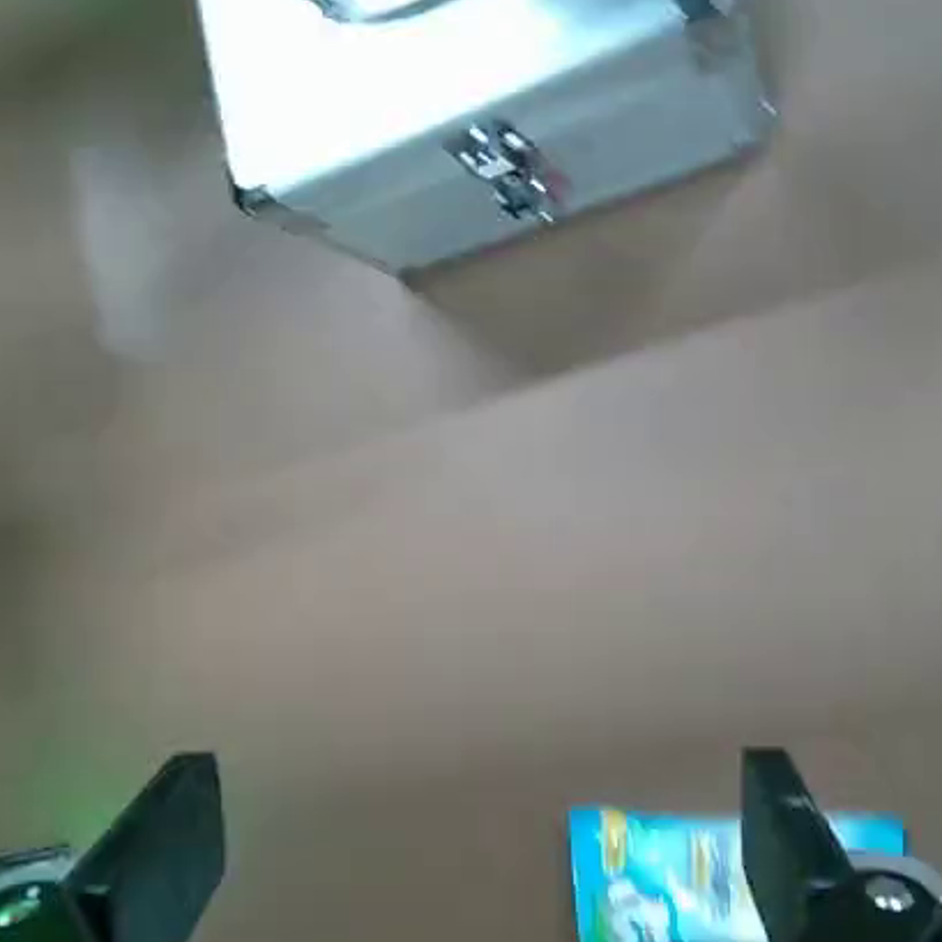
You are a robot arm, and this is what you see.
What is the fingertip distance to the chrome carrying handle?
about 36.9 cm

How far past the fingertips, in the pointing direction, is the small chrome latch at (491, 153)?
about 28.4 cm

